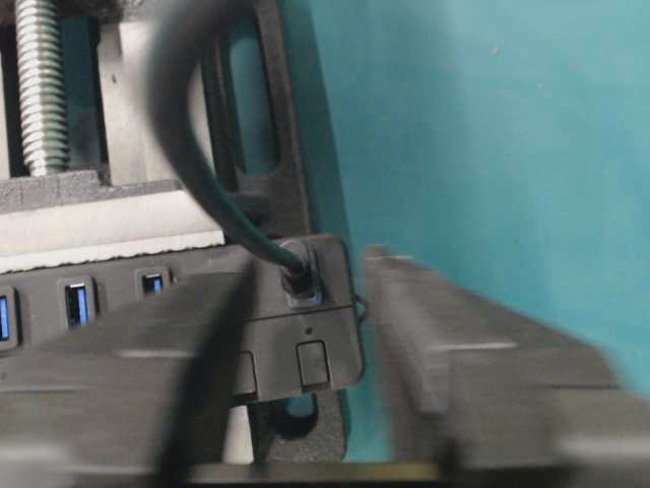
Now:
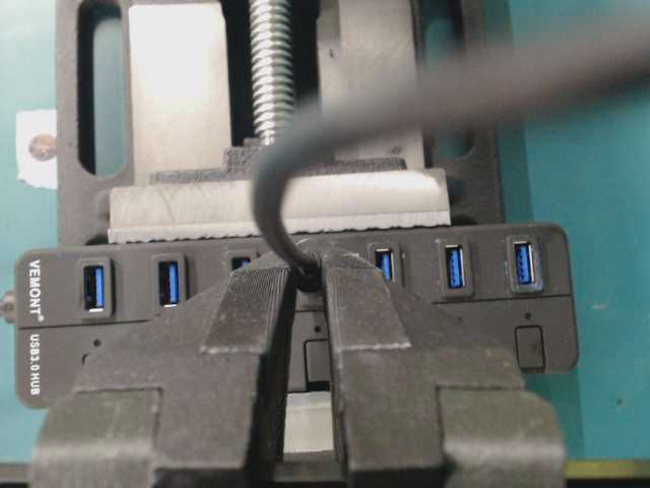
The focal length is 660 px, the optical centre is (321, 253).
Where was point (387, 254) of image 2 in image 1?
[158, 279]
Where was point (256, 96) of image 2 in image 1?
[24, 125]
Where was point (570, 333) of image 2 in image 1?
[353, 345]
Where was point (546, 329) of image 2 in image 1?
[329, 344]
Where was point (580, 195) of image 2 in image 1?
[395, 206]
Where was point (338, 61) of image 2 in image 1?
[122, 86]
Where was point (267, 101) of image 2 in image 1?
[36, 130]
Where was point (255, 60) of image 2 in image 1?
[22, 89]
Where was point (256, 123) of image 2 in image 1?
[25, 153]
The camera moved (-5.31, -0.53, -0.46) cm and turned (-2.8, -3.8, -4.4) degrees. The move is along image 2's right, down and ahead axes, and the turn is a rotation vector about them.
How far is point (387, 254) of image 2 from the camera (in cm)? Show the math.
Same point in image 1: (158, 279)
Lens distortion: small
Without the rotation = (158, 279) rotated by (2.8, 3.8, 4.4) degrees = (204, 236)
Shift in x = 204 − 387 = -183 px
Pixels from centre = 204 − 321 = -117 px
Depth = (focal length × move right − pixels from centre × move ahead) ÷ shift = (660 × (-5.31) − (-117) × (-0.46)) ÷ (-183) = (-3504.6 − 53.82) ÷ (-183) = -3558.42 ÷ (-183) = 19.4 cm
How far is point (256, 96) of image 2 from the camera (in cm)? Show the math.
Same point in image 1: (24, 125)
Lens distortion: small
Without the rotation = (24, 125) rotated by (2.8, 3.8, 4.4) degrees = (84, 75)
Shift in x = 84 − 256 = -172 px
Pixels from centre = 84 − 321 = -237 px
Depth = (focal length × move right − pixels from centre × move ahead) ÷ shift = (660 × (-5.31) − (-237) × (-0.46)) ÷ (-172) = (-3504.6 − 109.02) ÷ (-172) = -3613.62 ÷ (-172) = 21.0 cm
